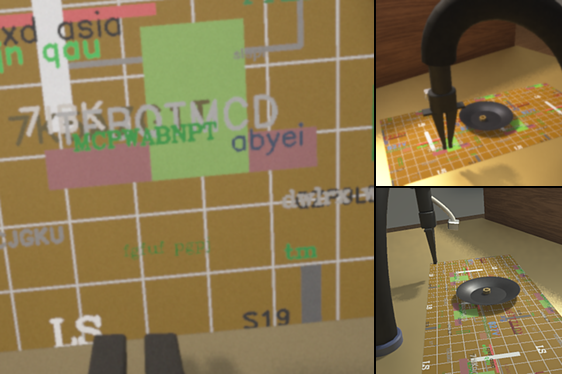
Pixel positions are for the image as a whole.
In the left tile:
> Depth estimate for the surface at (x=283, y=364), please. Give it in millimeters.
~190 mm
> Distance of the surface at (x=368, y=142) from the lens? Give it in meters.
~0.175 m
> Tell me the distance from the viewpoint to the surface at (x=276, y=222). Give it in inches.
~6.9 in
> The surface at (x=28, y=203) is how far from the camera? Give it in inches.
~6.2 in
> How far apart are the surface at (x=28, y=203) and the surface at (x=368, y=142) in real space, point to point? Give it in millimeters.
~144 mm
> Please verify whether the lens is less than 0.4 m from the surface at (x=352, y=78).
yes
